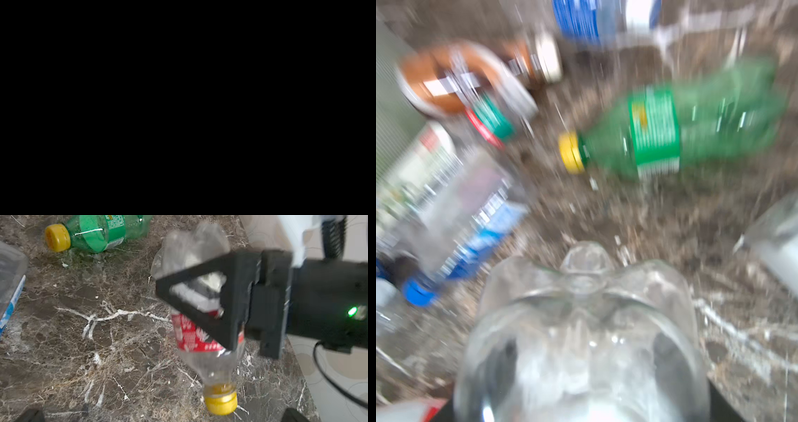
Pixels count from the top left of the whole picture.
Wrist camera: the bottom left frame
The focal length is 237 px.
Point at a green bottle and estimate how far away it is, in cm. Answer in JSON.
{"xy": [107, 225], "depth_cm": 30.4}
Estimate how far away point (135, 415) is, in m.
0.298
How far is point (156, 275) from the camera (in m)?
0.383
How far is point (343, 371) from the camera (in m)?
0.593
